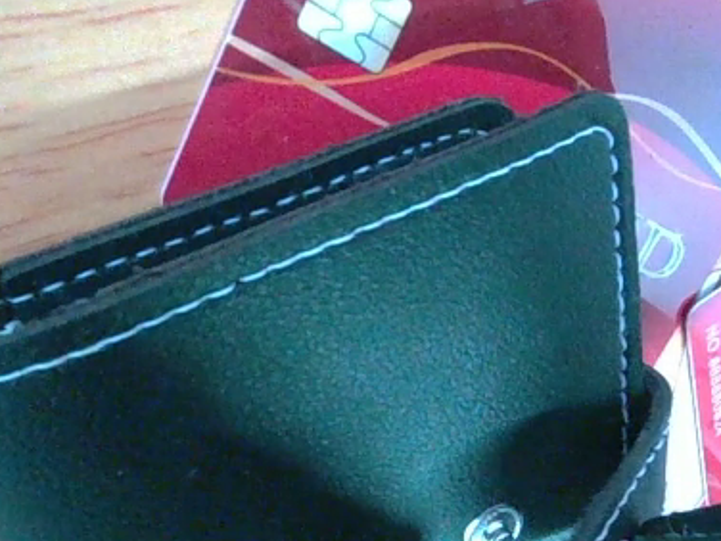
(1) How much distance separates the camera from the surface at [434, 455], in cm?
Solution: 8.4 centimetres
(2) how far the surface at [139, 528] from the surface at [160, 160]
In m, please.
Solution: 0.036 metres
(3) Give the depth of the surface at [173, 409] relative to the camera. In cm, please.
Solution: 6.8 centimetres
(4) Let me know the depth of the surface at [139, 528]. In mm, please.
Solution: 71 millimetres
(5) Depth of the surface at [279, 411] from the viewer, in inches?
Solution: 2.9 inches
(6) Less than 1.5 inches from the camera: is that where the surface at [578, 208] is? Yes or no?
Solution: no
